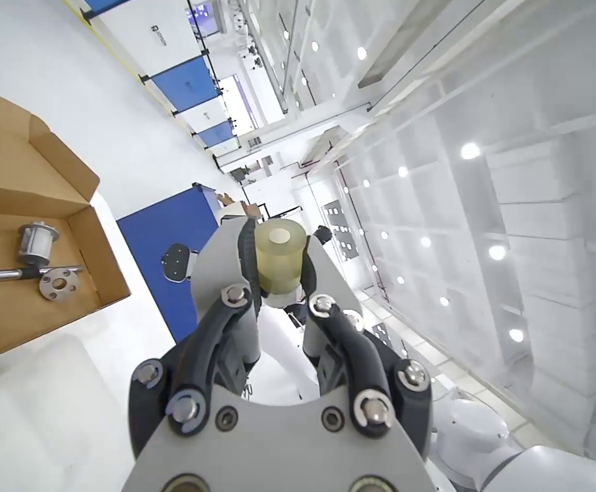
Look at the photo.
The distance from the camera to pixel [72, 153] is 0.48 metres.
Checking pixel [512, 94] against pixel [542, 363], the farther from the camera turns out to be pixel [542, 363].
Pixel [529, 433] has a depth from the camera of 4.22 metres.
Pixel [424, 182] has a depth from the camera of 5.07 metres.
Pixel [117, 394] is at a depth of 0.44 metres.
